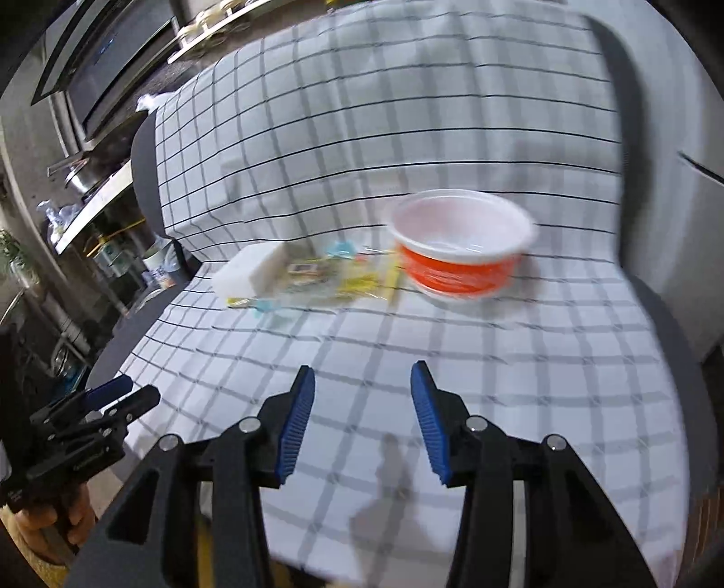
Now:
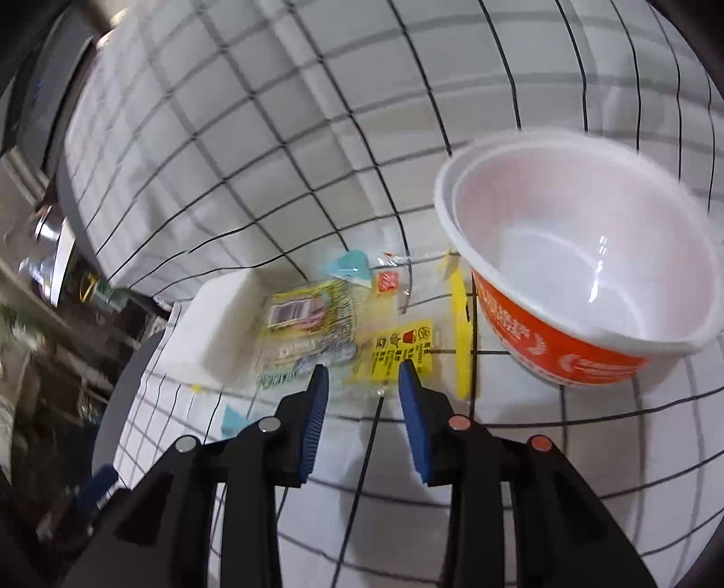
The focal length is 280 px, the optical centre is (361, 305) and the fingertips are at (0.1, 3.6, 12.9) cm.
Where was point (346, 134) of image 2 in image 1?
[359, 178]
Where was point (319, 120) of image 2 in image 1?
[347, 169]
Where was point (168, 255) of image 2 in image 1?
[226, 221]
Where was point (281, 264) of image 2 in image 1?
[302, 243]
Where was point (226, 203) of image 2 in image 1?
[283, 198]
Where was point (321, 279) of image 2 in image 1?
[323, 255]
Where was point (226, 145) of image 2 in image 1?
[296, 168]
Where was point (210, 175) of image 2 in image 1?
[281, 181]
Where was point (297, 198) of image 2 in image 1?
[324, 205]
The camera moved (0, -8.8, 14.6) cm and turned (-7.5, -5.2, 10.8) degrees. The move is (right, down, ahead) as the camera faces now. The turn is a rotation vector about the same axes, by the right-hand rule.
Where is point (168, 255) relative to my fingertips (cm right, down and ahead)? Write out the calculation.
Match in image 1: (226, 221)
Lens distortion: too large to triangulate
Depth by eye ≈ 22.8 cm
Right of the camera ≈ -19.3 cm
Down from the camera ≈ -5.0 cm
From the fingertips = (right, down, depth) - fingertips = (-19.3, -5.0, 22.8) - (0.1, 3.6, 12.9) = (-19.4, -8.6, 9.9) cm
Is that point where the fingertips would close? no
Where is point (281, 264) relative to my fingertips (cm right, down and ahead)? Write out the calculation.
Match in image 1: (302, 243)
Lens distortion: small
With the camera's turn undone = (302, 243) rotated by (7.5, 5.2, -10.8) degrees = (312, 215)
Disparity in y = 215 - 264 = -49 px
Pixels from centre = 215 - 305 = -90 px
Depth = (focal length * move down - pixels from centre * move ahead) / disparity = (280 * (-8.8) - (-90) * 14.6) / (-49) = (-2464 - (-1314)) / (-49) = -1150 / (-49) = 23.5 cm
Right of the camera ≈ -6.9 cm
Down from the camera ≈ -3.5 cm
From the fingertips = (right, down, depth) - fingertips = (-6.9, -3.5, 23.5) - (0.1, 3.6, 12.9) = (-7.0, -7.1, 10.6) cm
Is that point where the fingertips would close? no
